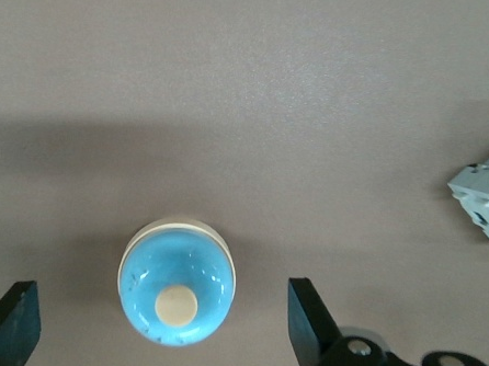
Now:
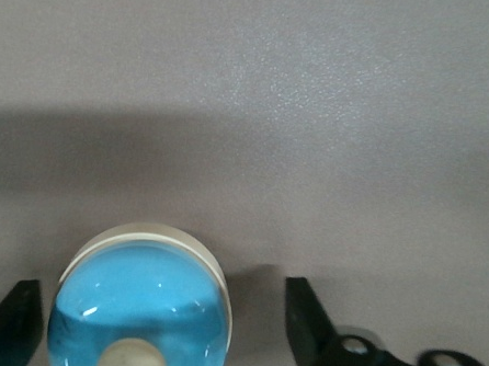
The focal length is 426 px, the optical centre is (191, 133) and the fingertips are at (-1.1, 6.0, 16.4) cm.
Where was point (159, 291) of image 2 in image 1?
[191, 258]
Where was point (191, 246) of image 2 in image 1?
[209, 231]
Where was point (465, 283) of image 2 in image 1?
[390, 257]
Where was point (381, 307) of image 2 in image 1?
[333, 273]
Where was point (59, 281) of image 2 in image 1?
[125, 252]
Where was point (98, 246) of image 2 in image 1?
[148, 232]
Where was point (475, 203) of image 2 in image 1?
[397, 203]
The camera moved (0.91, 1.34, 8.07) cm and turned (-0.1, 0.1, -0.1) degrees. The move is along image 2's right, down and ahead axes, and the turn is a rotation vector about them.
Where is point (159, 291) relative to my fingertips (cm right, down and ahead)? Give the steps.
Match in image 1: (191, 258)
Lens distortion: small
Corrected for the turn = (191, 258) rotated by (0.1, -0.1, 0.1) degrees = (190, 257)
Parallax in y = 257 - 291 = -34 px
Pixels from centre = 257 - 133 = 124 px
Depth = (focal length * move down - pixels from centre * move ahead) / parallax = (426 * 1.34 - 124 * 8.07) / (-34) = (570.84 - 1000.68) / (-34) = -429.84 / (-34) = 12.6 cm
Right of the camera = (x - centre x) * depth / focal length = (159 - 191) * 12.6 / 426 = -0.9 cm
Down from the camera = (y - centre y) * depth / focal length = (291 - 133) * 12.6 / 426 = 4.7 cm
Offset = (right, down, depth) - fingertips = (-0.9, 4.7, 12.6) - (-1.1, 6.0, 16.4) = (0.2, -1.3, -3.8) cm
Between the fingers? maybe
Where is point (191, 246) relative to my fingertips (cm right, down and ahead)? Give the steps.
Match in image 1: (209, 231)
Lens distortion: small
Corrected for the turn = (209, 231) rotated by (0.1, -0.1, 0.1) degrees = (208, 230)
Parallax in x = 208 - 191 = 17 px
Pixels from centre = 208 - 191 = 17 px
Depth = (focal length * move right - pixels from centre * move ahead) / parallax = (426 * 0.91 - 17 * 8.07) / 17 = (387.66 - 137.19) / 17 = 250.47 / 17 = 14.7 cm
Right of the camera = (x - centre x) * depth / focal length = (191 - 191) * 14.7 / 426 = 0.0 cm
Down from the camera = (y - centre y) * depth / focal length = (246 - 133) * 14.7 / 426 = 3.9 cm
Offset = (right, down, depth) - fingertips = (0.0, 3.9, 14.7) - (-1.1, 6.0, 16.4) = (1.1, -2.1, -1.7) cm
Between the fingers? no
